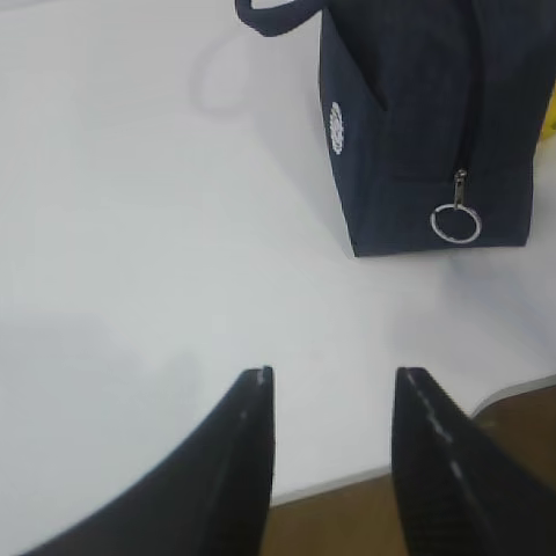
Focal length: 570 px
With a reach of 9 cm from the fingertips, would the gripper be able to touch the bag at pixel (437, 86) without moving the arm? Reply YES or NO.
NO
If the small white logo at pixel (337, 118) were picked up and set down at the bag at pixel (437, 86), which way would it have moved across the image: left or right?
right
